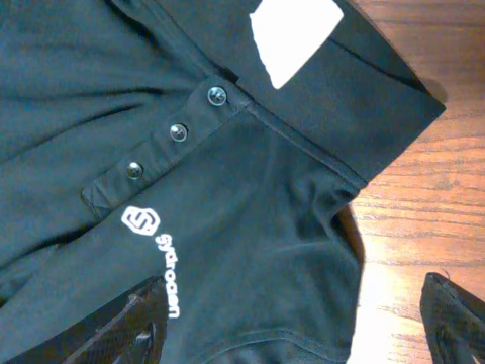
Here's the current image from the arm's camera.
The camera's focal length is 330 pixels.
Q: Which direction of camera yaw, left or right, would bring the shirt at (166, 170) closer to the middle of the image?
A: left
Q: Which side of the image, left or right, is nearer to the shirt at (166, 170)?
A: left
